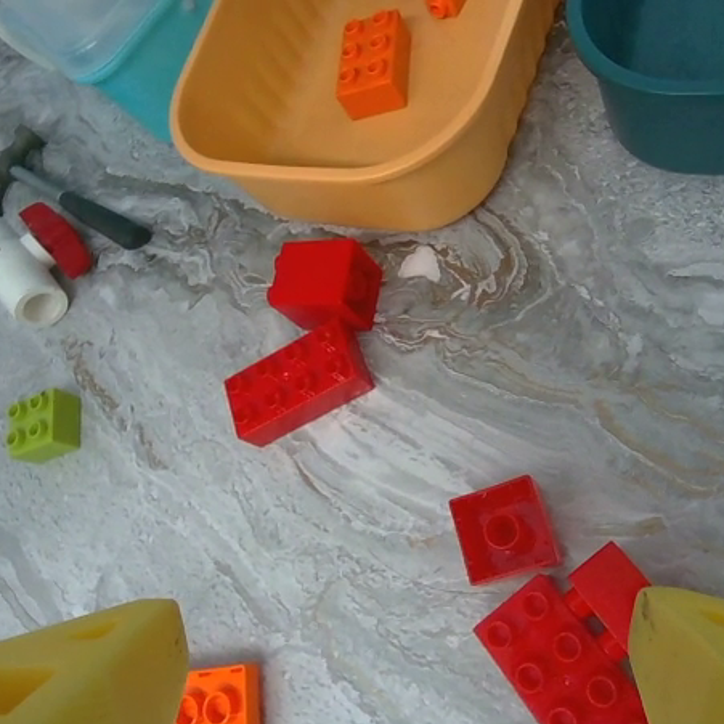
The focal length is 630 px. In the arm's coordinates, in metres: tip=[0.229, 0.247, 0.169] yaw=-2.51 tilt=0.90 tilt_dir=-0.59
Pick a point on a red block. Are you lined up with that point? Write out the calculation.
Red block: at (313, 376)
Where the gripper would land if it went straight down: (563, 629)
Offset right in the image ≈ -0.096 m
Offset up in the image ≈ 0.106 m
Image right, in the arm's axes = (cos(yaw), sin(yaw)) = (cos(-2.51), sin(-2.51)) = (-0.807, -0.590)
Image up, in the arm's axes = (-sin(yaw), cos(yaw)) = (0.590, -0.807)
Move = offset right × image right + offset up × image up = -0.096 × (-0.807, -0.590) + 0.106 × (0.590, -0.807) = (0.140, -0.029) m
New position = tip + move = (0.229, 0.247) + (0.140, -0.029) = (0.369, 0.218) m
Length of the move = √(0.140² + (-0.029)²) = 0.143 m
Lined up (within 0.02 m)? 0.143 ≥ 0.02, so no
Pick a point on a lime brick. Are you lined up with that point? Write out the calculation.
Lime brick: at (42, 432)
Where the gripper would land if it went straight down: (563, 629)
Offset right in the image ≈ -0.259 m
Offset up in the image ≈ 0.100 m
Image right, in the arm's axes = (cos(yaw), sin(yaw)) = (cos(-2.51), sin(-2.51)) = (-0.807, -0.590)
Image up, in the arm's axes = (-sin(yaw), cos(yaw)) = (0.590, -0.807)
Move = offset right × image right + offset up × image up = -0.259 × (-0.807, -0.590) + 0.100 × (0.590, -0.807) = (0.268, 0.072) m
New position = tip + move = (0.229, 0.247) + (0.268, 0.072) = (0.497, 0.319) m
Length of the move = √(0.268² + 0.072²) = 0.278 m
Lined up (within 0.02 m)? 0.278 ≥ 0.02, so no
